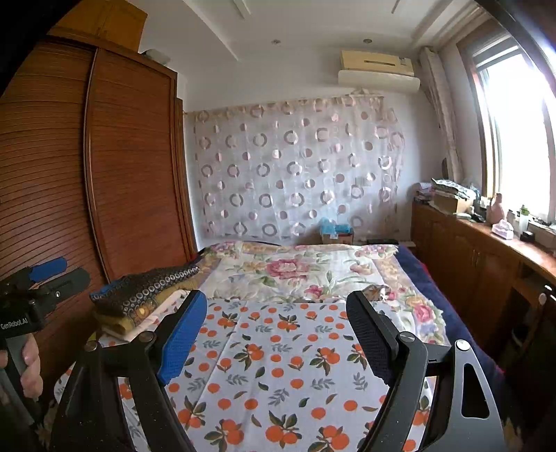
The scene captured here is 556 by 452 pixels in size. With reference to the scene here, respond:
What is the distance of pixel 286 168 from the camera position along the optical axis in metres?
2.144

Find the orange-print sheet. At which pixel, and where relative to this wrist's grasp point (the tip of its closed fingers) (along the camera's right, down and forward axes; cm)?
[285,361], offset (1.2, 17.1, 20.0)

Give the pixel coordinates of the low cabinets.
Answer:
(487, 264)

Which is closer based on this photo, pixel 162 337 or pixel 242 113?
pixel 162 337

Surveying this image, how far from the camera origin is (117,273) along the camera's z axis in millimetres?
782

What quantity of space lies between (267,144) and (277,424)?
2233 millimetres

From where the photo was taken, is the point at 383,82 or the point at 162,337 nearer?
the point at 162,337

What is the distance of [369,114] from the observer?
72.33 inches

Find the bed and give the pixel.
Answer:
(305, 267)

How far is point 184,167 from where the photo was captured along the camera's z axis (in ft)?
4.454

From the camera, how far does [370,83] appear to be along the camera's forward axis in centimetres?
162.2

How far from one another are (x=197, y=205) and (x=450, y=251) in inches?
101.41

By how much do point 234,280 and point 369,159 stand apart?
5.898 ft

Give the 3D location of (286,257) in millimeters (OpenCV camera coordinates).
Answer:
(55, 116, 1368)

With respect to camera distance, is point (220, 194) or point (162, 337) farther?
point (220, 194)

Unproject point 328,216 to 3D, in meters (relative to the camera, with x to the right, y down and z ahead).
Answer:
(0.541, -0.236, 2.239)

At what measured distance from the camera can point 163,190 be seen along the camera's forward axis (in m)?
1.151

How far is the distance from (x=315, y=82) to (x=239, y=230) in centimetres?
183.3

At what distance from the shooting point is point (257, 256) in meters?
1.404

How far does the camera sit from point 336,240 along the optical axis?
200.9cm

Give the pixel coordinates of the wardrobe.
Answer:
[115, 180]
